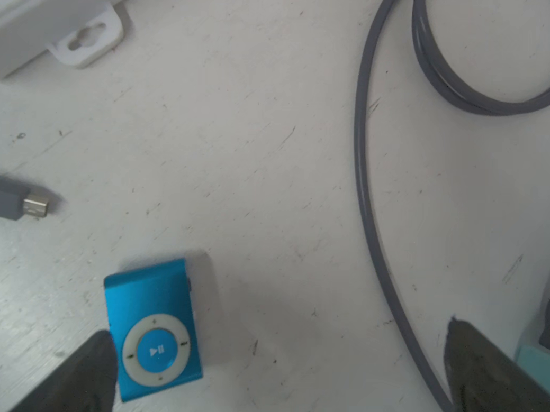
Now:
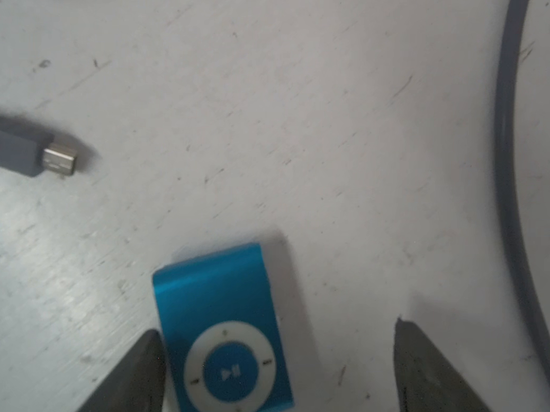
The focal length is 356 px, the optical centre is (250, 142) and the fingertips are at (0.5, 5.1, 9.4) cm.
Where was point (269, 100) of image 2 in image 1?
[192, 151]
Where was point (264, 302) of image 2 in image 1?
[185, 300]
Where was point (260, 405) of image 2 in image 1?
[177, 375]
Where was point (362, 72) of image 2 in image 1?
[259, 127]
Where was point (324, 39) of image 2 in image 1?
[230, 105]
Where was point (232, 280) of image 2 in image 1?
[163, 284]
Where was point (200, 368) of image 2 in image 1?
[134, 347]
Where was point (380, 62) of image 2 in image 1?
[272, 119]
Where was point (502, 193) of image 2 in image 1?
[359, 206]
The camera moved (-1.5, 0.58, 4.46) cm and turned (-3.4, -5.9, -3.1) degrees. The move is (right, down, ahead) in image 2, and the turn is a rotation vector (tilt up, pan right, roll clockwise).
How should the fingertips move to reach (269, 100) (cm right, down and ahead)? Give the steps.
Match in image 1: (192, 151)
Lens distortion: small
Without the rotation = (192, 151) rotated by (3.4, 5.9, 3.1) degrees = (229, 128)
Shift in x = 229 - 269 = -40 px
Pixels from centre = 229 - 250 = -21 px
Depth = (focal length * move right - pixels from centre * move ahead) / shift = (356 * (-1.5) - (-21) * 4.46) / (-40) = (-534 - (-93.66)) / (-40) = -440.34 / (-40) = 11.0 cm
Right of the camera = (x - centre x) * depth / focal length = (269 - 250) * 11.0 / 356 = 0.6 cm
Down from the camera = (y - centre y) * depth / focal length = (100 - 142) * 11.0 / 356 = -1.3 cm
Offset = (right, down, depth) - fingertips = (0.6, -1.3, 11.0) - (0.5, 5.1, 9.4) = (0.1, -6.4, 1.6) cm
Between the fingers? no
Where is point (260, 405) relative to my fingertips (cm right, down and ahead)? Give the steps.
Match in image 1: (177, 375)
Lens distortion: small
Without the rotation = (177, 375) rotated by (3.4, 5.9, 3.1) degrees = (205, 339)
Shift in y = 339 - 405 = -66 px
Pixels from centre = 339 - 142 = 197 px
Depth = (focal length * move down - pixels from centre * move ahead) / shift = (356 * 0.58 - 197 * 4.46) / (-66) = (206.48 - 878.62) / (-66) = -672.14 / (-66) = 10.2 cm
Right of the camera: about 0.3 cm
Down from the camera: about 7.0 cm
Offset = (right, down, depth) - fingertips = (0.3, 7.0, 10.2) - (0.5, 5.1, 9.4) = (-0.2, 1.9, 0.8) cm
Between the fingers? no
